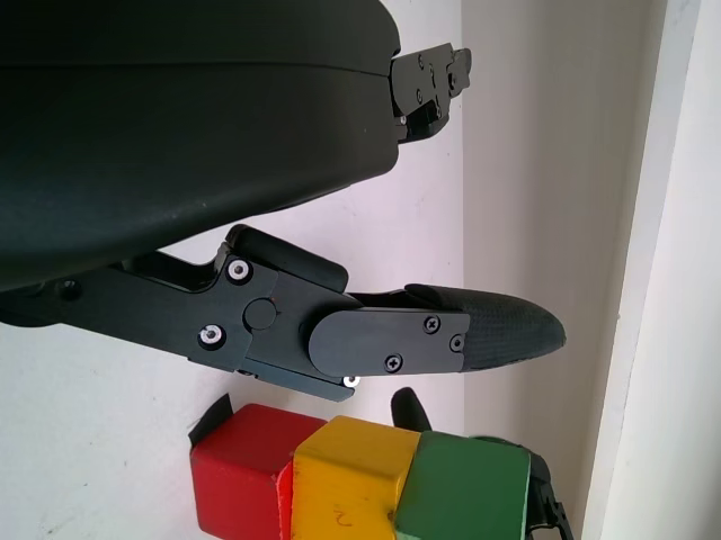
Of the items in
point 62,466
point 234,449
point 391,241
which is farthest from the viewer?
point 391,241

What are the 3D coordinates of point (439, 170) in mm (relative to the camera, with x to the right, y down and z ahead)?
(85, -101, 466)

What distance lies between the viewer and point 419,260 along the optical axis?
1.436 ft

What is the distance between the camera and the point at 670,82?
0.422m

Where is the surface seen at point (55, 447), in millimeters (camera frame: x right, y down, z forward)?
(-97, 58, 141)

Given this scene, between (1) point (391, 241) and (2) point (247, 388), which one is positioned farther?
(1) point (391, 241)

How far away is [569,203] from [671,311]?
0.681 feet

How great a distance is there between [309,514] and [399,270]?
0.239 meters

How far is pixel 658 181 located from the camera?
46.3 cm

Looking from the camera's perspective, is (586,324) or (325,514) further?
(586,324)

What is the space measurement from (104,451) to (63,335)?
0.047m

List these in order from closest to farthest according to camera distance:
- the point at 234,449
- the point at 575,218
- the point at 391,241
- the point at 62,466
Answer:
1. the point at 62,466
2. the point at 234,449
3. the point at 391,241
4. the point at 575,218

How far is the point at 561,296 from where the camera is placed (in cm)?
55.3

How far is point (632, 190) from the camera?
1.561 feet

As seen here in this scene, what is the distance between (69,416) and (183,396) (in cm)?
5.0

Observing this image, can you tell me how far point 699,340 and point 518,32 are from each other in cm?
44.6

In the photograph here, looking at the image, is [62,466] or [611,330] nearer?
[62,466]

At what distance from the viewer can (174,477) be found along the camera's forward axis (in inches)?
7.39

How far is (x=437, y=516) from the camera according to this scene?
0.548 ft

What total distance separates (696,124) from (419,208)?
1.013 feet

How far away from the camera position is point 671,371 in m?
0.591

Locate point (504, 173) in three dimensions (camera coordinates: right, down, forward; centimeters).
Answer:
(17.1, -10.9, 52.1)

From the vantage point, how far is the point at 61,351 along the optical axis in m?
0.140
